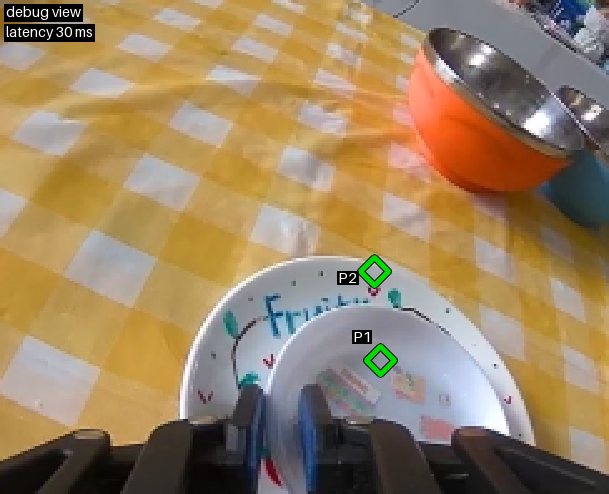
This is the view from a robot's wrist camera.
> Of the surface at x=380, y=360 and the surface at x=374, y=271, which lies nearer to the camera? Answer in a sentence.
The surface at x=380, y=360 is the nearer one.
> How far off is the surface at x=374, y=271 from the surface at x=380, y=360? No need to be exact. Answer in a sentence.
They're about 43 millimeters apart.
